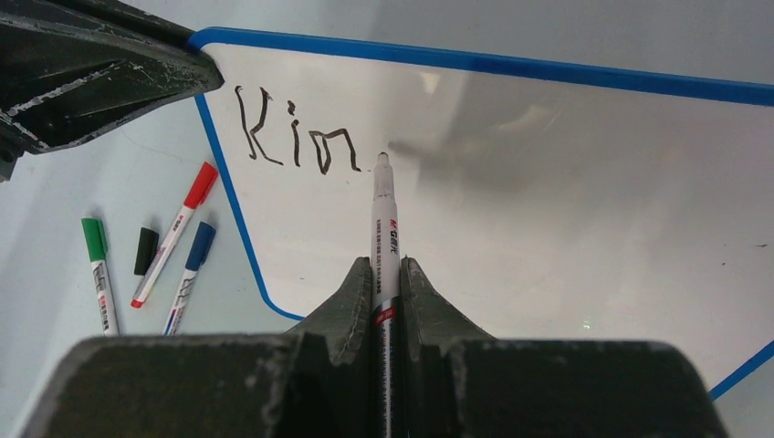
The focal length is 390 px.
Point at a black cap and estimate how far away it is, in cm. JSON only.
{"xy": [149, 236], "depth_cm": 34.7}
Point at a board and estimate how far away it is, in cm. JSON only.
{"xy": [584, 175], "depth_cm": 16.4}
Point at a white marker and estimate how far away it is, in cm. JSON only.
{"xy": [385, 253], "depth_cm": 13.5}
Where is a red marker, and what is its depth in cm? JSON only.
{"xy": [208, 177], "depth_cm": 34.6}
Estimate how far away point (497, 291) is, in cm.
22.5
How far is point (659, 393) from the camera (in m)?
0.03
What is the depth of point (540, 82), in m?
0.14
